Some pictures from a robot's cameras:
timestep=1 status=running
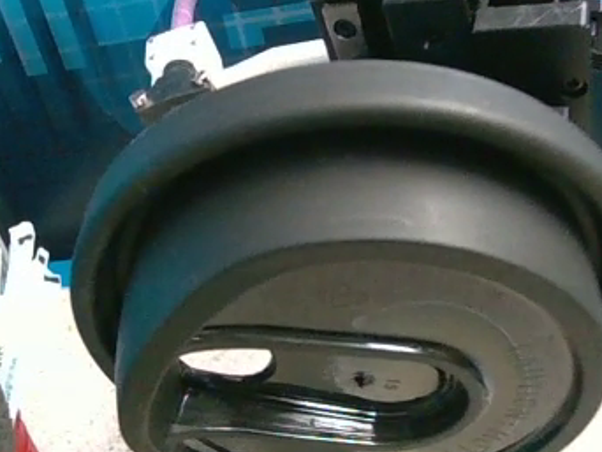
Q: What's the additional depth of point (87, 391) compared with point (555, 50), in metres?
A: 0.461
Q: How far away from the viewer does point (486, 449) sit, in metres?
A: 0.125
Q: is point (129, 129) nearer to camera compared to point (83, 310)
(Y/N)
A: N
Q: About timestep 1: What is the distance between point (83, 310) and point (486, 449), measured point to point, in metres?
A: 0.074
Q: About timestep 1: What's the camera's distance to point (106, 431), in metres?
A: 0.556
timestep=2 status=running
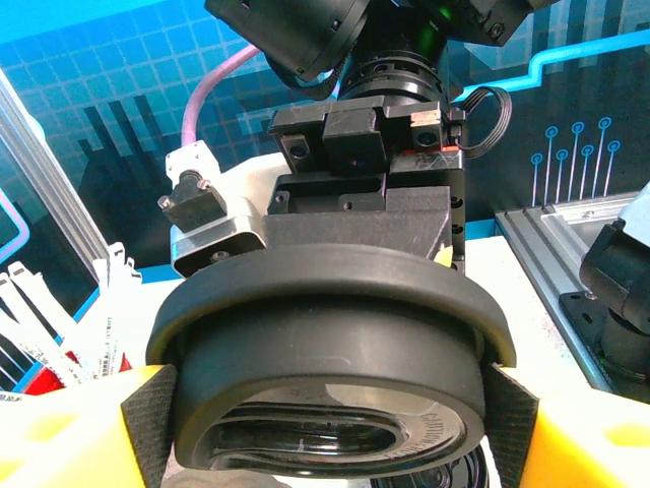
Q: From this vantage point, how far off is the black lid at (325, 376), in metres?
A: 0.070
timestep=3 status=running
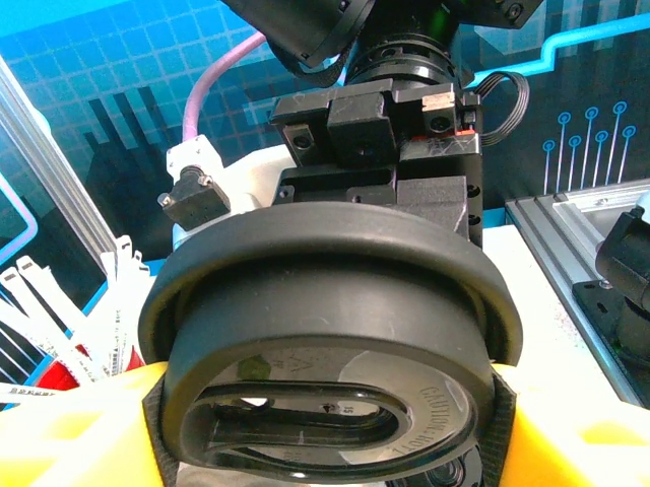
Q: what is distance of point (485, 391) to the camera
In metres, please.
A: 0.076
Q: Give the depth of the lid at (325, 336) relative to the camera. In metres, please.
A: 0.065
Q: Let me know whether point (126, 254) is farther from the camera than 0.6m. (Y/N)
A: N
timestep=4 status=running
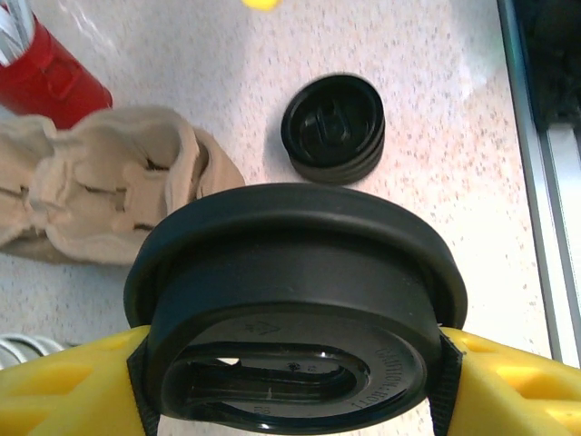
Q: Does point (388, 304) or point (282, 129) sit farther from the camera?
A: point (282, 129)
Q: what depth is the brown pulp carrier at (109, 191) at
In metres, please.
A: 0.266
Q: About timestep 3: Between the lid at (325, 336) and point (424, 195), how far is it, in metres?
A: 0.061
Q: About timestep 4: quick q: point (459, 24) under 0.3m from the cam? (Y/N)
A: N
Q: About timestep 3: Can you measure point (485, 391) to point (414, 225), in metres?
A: 0.035
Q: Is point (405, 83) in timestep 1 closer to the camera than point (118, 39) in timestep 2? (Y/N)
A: Y
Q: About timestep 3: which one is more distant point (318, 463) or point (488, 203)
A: point (488, 203)
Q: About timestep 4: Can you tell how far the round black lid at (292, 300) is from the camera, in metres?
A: 0.065
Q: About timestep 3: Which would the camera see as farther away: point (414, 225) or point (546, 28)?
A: point (546, 28)
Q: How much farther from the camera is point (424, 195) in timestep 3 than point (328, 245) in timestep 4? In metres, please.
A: 0.040
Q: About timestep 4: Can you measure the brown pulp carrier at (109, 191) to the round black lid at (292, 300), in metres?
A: 0.246
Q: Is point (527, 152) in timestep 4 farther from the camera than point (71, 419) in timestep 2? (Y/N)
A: Y
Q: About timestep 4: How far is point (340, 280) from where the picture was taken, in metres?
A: 0.068
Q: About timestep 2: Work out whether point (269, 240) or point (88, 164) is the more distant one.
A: point (88, 164)
